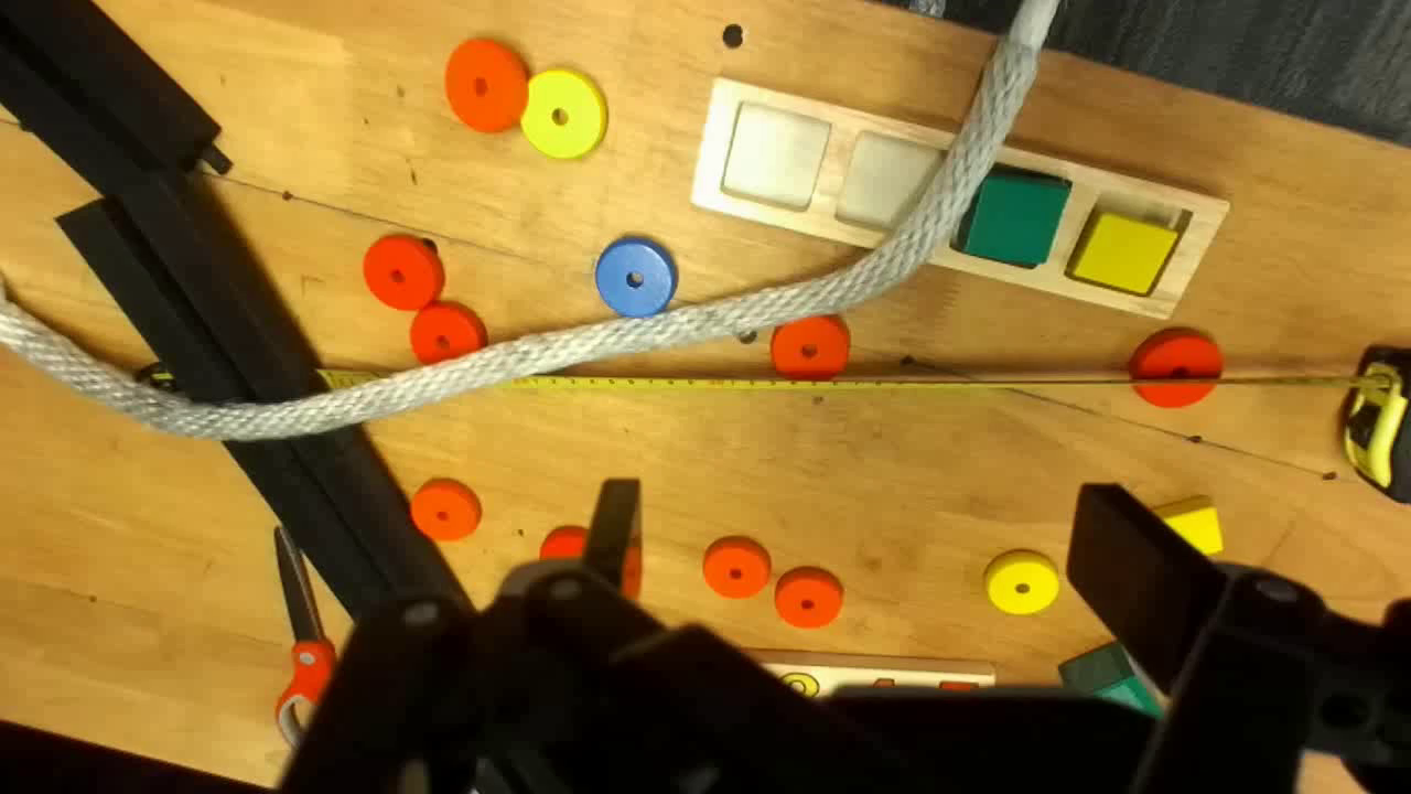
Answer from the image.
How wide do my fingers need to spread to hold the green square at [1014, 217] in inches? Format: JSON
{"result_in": 1.4}
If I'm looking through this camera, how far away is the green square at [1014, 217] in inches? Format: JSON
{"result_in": 12.8}
